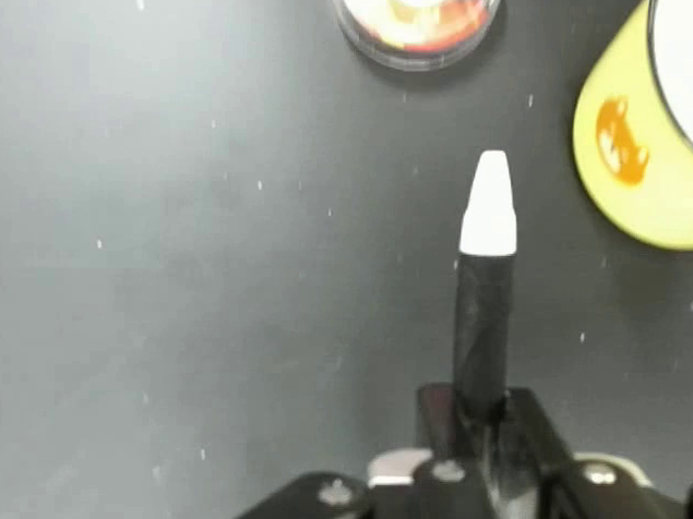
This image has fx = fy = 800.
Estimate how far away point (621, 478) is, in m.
0.13
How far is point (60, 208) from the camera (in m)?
0.30
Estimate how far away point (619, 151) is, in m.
0.28
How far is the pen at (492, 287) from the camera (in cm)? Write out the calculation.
Physical size ≈ 1.1 cm
Endpoints: (456, 286), (512, 289)
Size in the image = √((512 - 456)² + (289 - 286)²) = 56 px
Depth = focal length × physical size / size in the image = 800 × 1.1 / 56 = 15.7 cm
